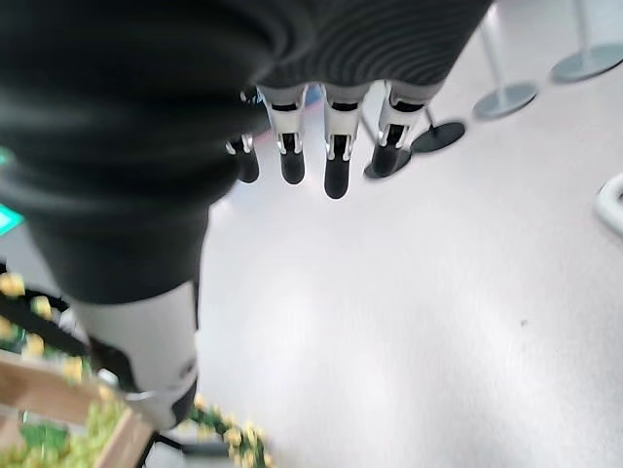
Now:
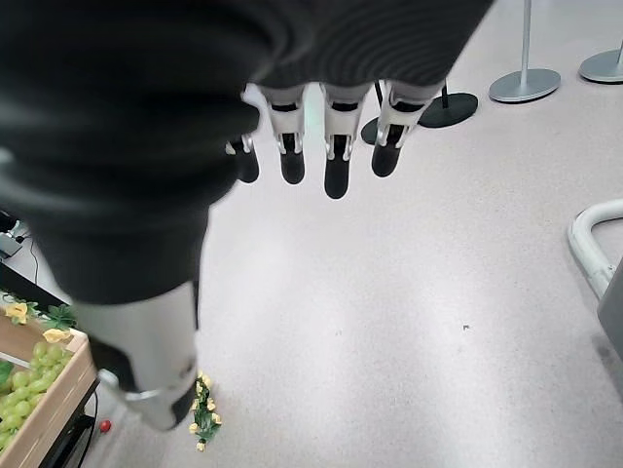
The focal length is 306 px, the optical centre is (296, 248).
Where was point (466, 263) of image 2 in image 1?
[502, 260]
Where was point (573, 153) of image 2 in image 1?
[573, 141]
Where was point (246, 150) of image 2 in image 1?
on the gripper
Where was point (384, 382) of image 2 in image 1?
[452, 398]
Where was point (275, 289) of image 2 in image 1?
[311, 325]
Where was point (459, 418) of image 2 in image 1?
[548, 420]
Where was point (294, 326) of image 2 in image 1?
[338, 358]
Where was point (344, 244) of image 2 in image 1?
[371, 268]
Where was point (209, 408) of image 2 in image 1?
[264, 462]
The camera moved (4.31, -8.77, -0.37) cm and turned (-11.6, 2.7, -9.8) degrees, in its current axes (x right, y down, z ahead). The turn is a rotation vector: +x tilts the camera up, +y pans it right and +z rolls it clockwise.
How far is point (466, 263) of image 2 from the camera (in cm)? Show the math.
Match in image 1: (502, 260)
Lens distortion: small
Corrected for the turn = (502, 260) rotated by (11.6, -2.7, 9.8) degrees = (482, 231)
Parallax in y = 231 - 263 = -32 px
Pixels from centre = 231 - 248 = -17 px
Depth = (focal length × move down - pixels from centre × move ahead) / parallax = (306 × (-8.77) - (-17) × (-0.37)) / (-32) = (-2683.62 - 6.29) / (-32) = -2689.91 / (-32) = 84.1 cm
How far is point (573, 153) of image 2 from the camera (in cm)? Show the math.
Match in image 1: (573, 141)
Lens distortion: small
Corrected for the turn = (573, 141) rotated by (11.6, -2.7, 9.8) degrees = (588, 124)
Parallax in y = 124 - 153 = -29 px
Pixels from centre = 124 - 248 = -124 px
Depth = (focal length × move down - pixels from centre × move ahead) / parallax = (306 × (-8.77) - (-124) × (-0.37)) / (-29) = (-2683.62 - 45.88) / (-29) = -2729.5 / (-29) = 94.1 cm
